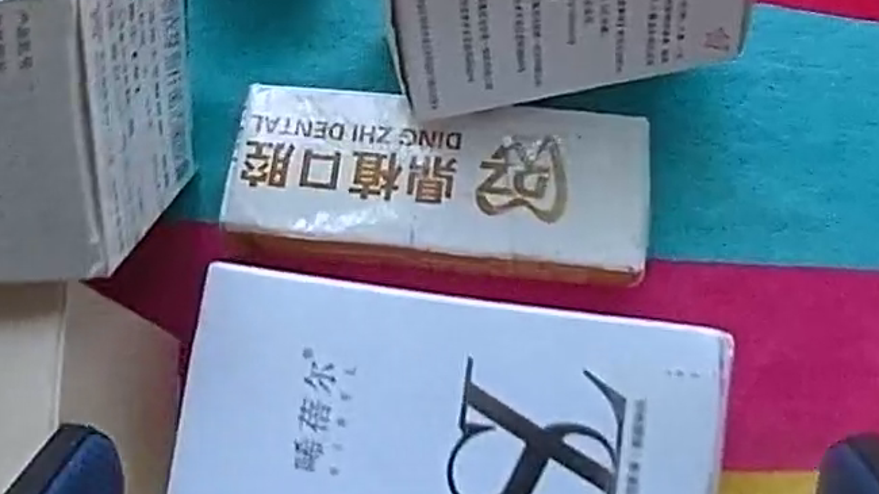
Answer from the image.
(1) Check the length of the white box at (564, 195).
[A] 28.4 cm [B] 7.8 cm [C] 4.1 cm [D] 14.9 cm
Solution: B
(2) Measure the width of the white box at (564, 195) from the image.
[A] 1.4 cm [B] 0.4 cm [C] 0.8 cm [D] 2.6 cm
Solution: D
